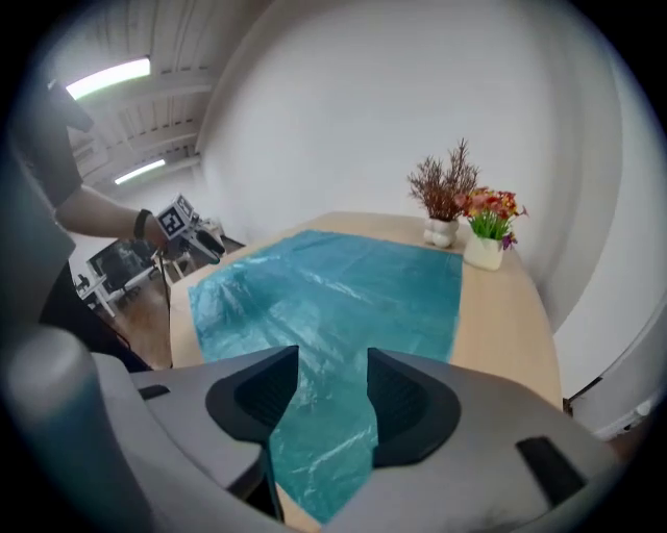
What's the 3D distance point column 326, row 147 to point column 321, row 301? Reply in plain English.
The distance is about 39.2 in.
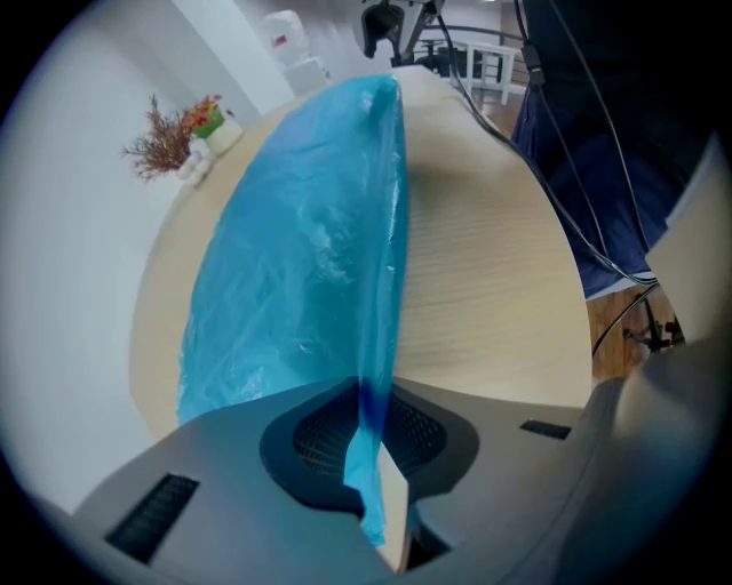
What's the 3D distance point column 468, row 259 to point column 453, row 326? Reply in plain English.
The distance is about 2.0 in.
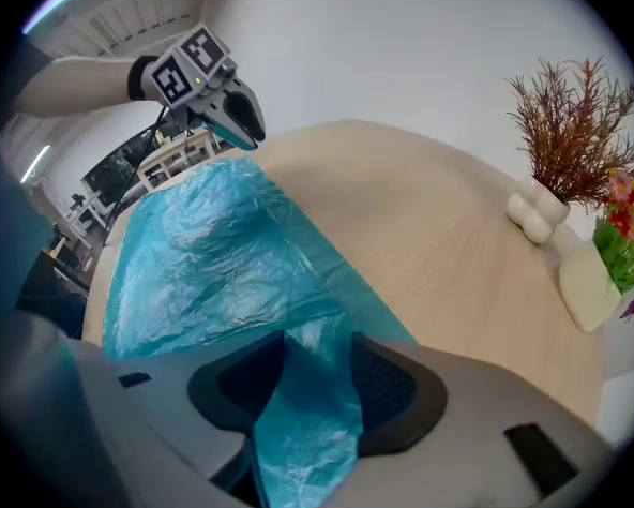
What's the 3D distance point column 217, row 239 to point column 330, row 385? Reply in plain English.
The distance is about 7.3 in.
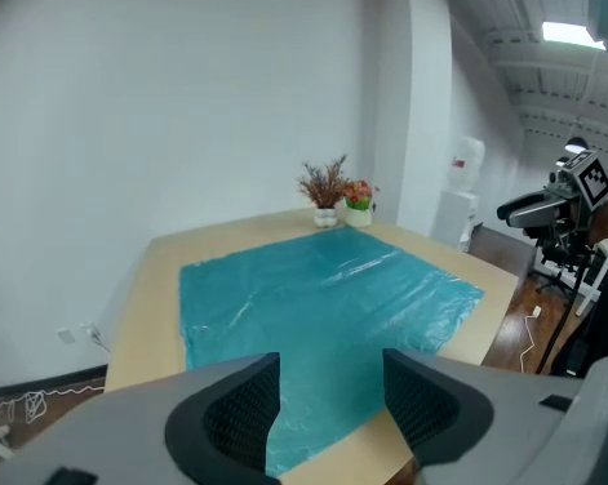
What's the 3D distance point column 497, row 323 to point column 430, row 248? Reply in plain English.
The distance is about 14.2 in.
